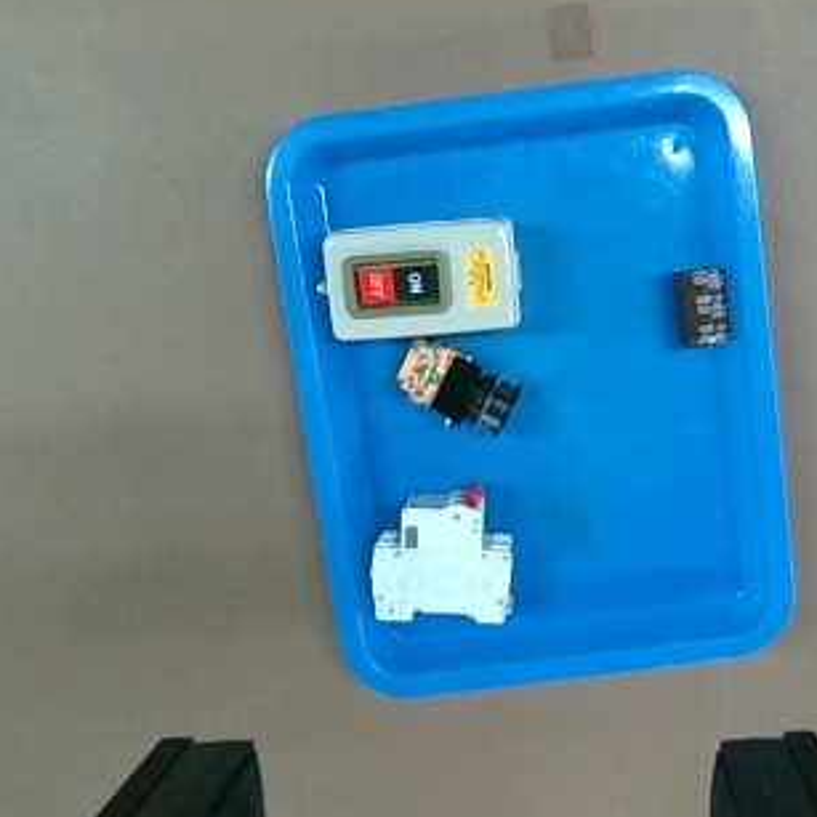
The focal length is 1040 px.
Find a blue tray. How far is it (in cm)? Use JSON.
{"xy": [632, 477], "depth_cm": 61.3}
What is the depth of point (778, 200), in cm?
58.6
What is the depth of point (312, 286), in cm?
56.7
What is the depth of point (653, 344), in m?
0.599
